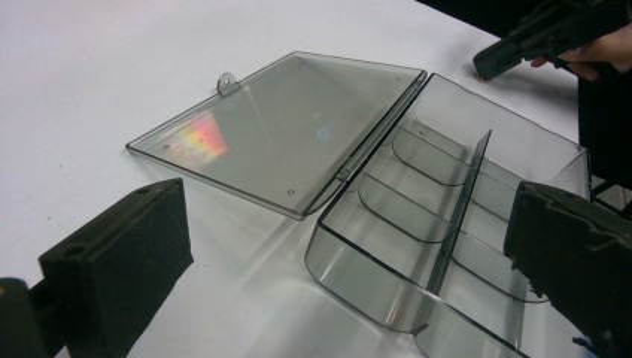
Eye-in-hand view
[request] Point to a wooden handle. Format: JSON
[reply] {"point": null}
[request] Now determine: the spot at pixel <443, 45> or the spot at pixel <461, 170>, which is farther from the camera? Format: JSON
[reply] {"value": "spot at pixel <443, 45>"}
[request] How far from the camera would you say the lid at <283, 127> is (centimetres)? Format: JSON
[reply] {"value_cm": 23.7}
